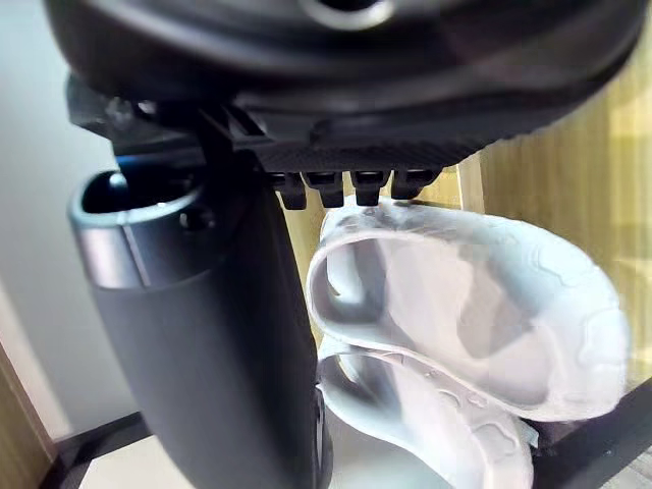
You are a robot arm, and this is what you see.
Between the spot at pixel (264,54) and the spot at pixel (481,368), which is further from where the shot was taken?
That's the spot at pixel (481,368).
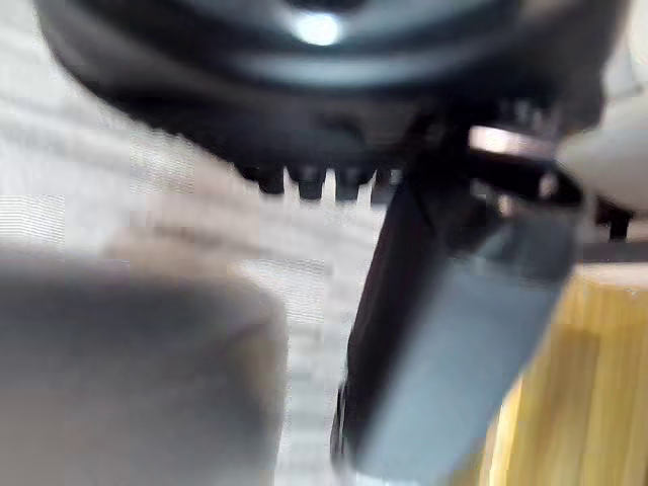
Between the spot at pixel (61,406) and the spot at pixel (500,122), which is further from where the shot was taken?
That's the spot at pixel (61,406).
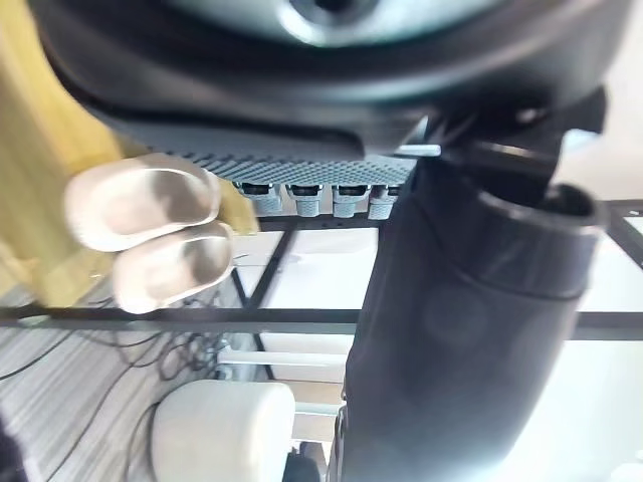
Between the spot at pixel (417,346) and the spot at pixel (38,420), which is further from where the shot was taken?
That's the spot at pixel (38,420).
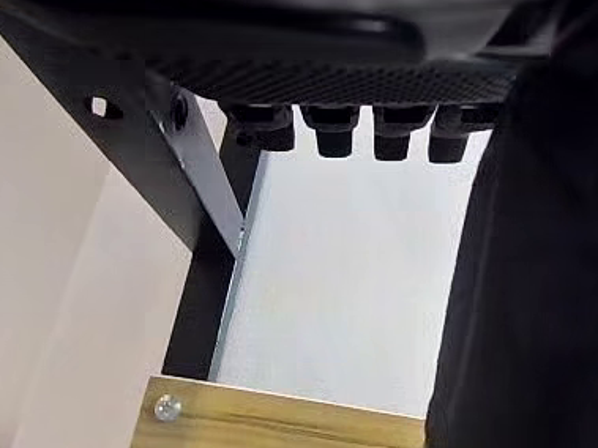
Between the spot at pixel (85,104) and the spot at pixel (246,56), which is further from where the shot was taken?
That's the spot at pixel (85,104).
